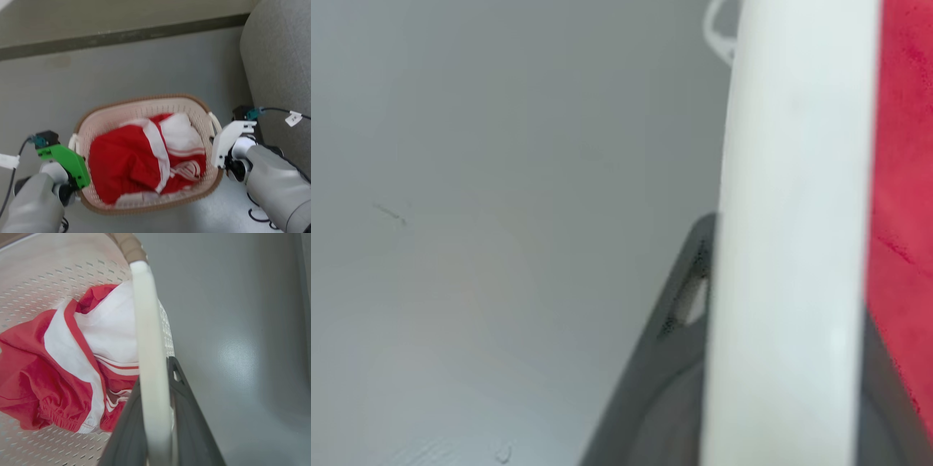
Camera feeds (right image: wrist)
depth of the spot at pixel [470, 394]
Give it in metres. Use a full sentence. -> The distance between the lens and the spot at pixel [470, 394] is 0.374m.
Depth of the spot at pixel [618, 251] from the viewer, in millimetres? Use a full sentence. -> The spot at pixel [618, 251] has a depth from the camera of 371mm.
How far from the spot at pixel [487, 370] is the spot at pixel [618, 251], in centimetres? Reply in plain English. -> Straight-line distance, the spot at pixel [618, 251] to the spot at pixel [487, 370]: 9.0cm.
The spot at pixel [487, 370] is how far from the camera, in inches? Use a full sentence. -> The estimated depth of the spot at pixel [487, 370] from the camera is 14.7in.
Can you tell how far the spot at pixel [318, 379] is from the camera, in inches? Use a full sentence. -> The spot at pixel [318, 379] sits 14.7in from the camera.
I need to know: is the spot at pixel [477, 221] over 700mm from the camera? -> nope
